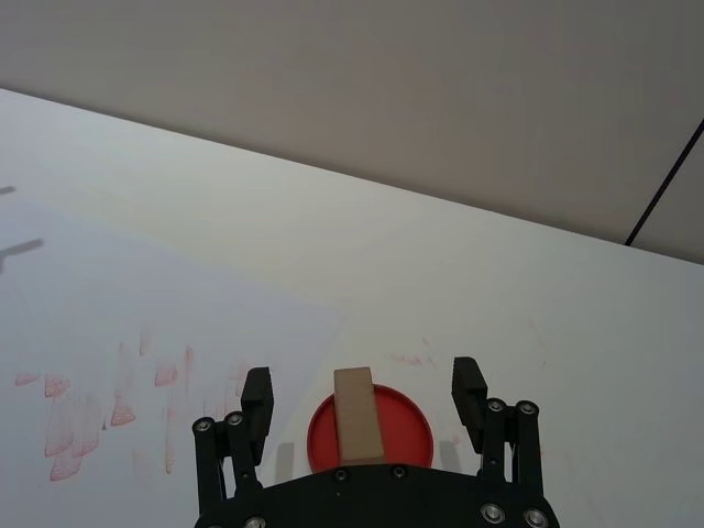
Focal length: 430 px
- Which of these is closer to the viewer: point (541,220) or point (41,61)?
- Point (541,220).
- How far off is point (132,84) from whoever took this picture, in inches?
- 17.8 inches.
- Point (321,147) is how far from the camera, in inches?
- 16.8 inches.
